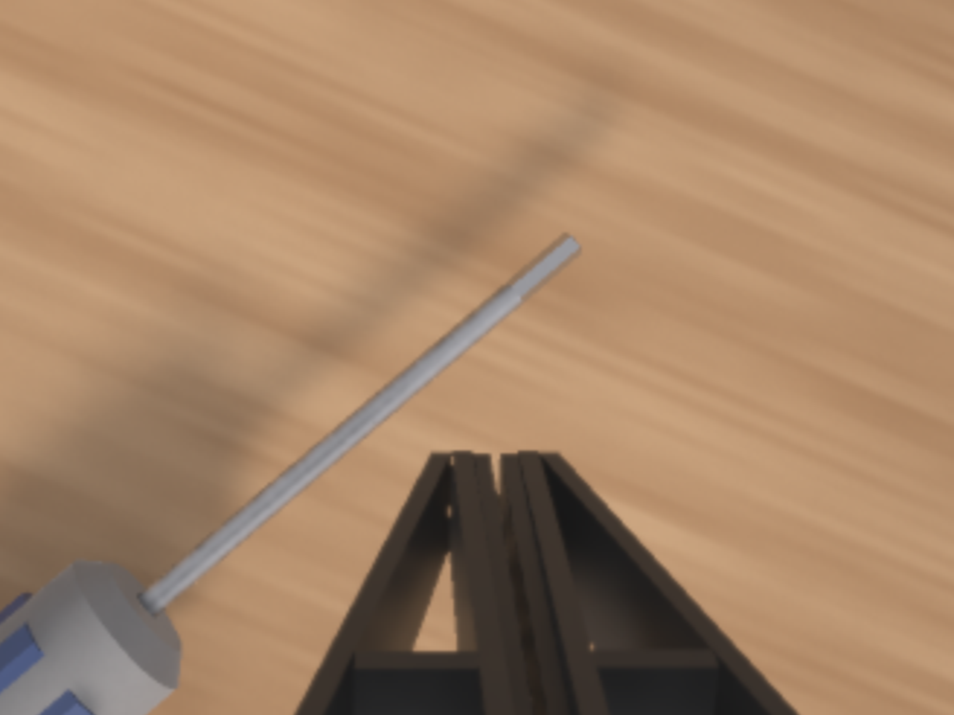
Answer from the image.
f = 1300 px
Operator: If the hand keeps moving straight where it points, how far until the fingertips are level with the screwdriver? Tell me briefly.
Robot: Still 2.8 centimetres.
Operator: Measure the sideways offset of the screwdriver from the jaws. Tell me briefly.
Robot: Probably 3.9 centimetres left.
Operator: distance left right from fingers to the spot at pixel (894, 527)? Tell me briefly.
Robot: Estimate: 5.8 centimetres right.
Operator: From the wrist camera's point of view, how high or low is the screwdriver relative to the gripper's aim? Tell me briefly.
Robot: Estimate: 3.4 centimetres down.
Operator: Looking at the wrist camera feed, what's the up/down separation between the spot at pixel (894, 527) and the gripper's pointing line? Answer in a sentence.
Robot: Nudge it 3.7 centimetres down.
